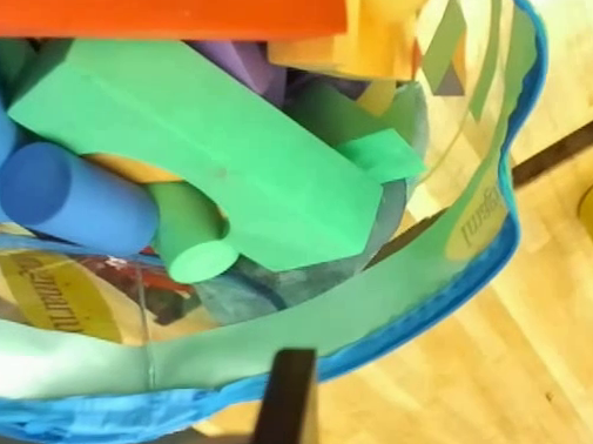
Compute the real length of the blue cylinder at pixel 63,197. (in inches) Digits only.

3.0

